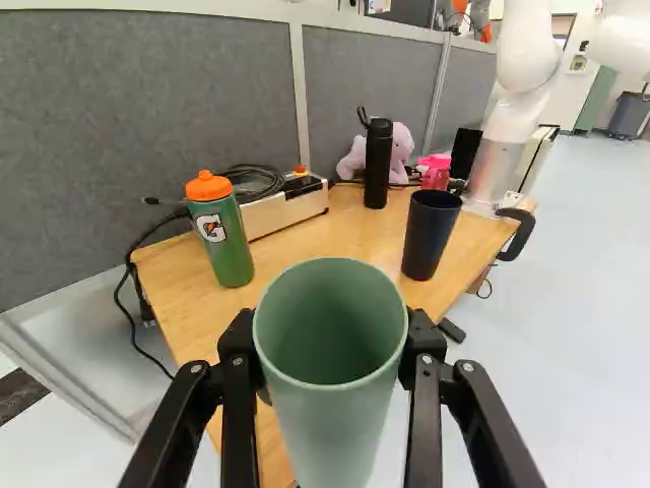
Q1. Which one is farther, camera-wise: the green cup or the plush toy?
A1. The plush toy.

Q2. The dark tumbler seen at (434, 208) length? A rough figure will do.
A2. About 18 cm.

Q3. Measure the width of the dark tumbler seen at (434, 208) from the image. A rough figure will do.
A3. About 7 cm.

